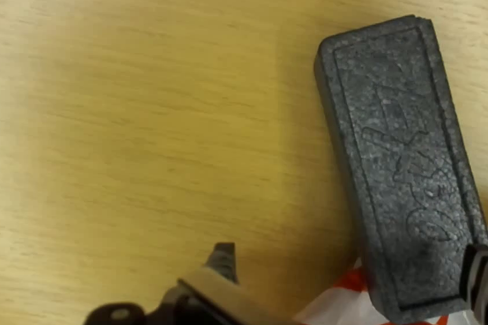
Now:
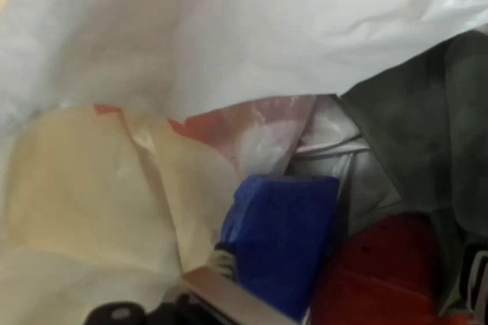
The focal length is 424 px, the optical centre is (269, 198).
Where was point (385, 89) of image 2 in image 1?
out of view
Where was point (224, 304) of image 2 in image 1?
on the gripper
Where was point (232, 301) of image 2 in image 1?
on the gripper
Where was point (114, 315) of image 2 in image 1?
on the gripper
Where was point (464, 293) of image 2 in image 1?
on the gripper
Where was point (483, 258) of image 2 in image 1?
on the gripper
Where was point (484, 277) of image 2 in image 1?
on the gripper
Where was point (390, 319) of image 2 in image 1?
out of view
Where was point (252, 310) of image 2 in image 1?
on the gripper
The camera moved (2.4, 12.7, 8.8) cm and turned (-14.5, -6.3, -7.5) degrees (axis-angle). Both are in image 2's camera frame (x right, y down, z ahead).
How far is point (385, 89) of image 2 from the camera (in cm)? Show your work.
Same point in image 1: out of view, so can't triangulate
Depth ~ 18.2 cm
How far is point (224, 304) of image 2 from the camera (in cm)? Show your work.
Same point in image 1: it moves with the camera, so can't triangulate
Depth ~ 10.6 cm
